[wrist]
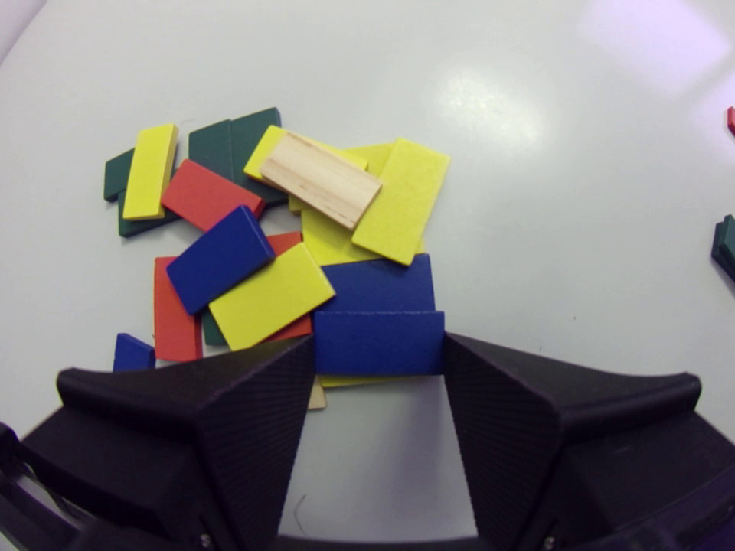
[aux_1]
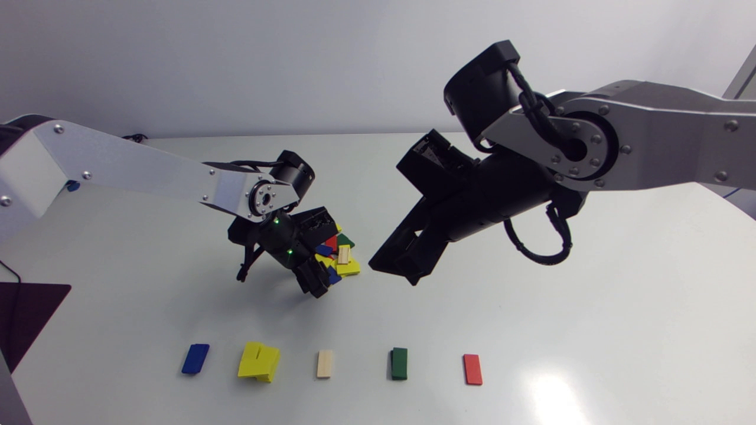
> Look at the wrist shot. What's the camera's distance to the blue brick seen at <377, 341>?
143 mm
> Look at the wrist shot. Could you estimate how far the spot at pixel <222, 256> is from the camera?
112 mm
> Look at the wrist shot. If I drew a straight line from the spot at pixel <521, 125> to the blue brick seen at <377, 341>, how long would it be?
109 mm
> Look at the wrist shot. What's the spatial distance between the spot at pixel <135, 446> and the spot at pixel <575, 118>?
186 mm
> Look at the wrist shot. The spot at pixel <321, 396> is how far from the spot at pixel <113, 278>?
110 mm
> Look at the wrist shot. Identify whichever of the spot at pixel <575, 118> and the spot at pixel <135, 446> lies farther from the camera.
the spot at pixel <575, 118>
